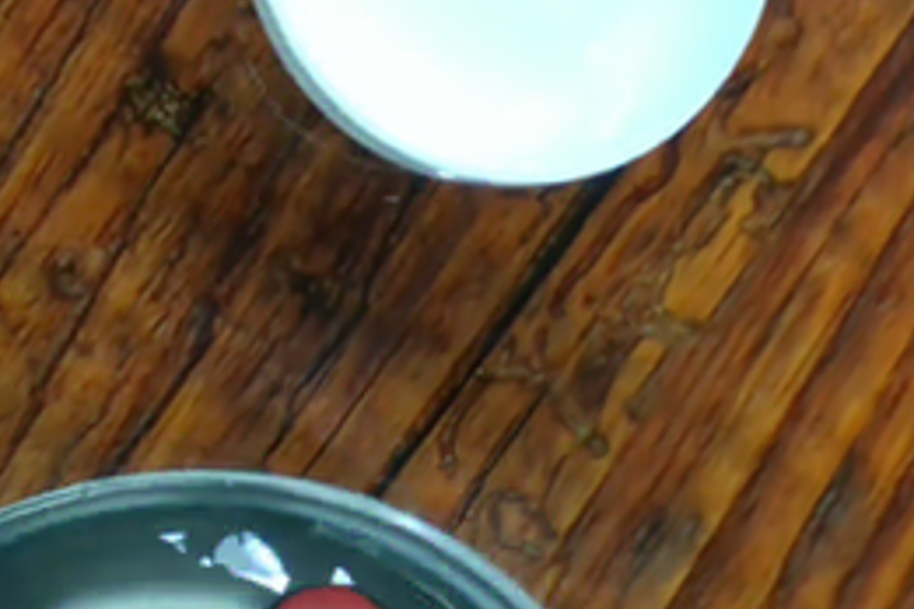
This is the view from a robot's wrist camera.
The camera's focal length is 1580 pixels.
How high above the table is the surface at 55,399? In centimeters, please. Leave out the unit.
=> 0.0
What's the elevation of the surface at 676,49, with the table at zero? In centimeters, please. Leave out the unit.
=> 4.6
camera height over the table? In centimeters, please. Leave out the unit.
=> 49.6
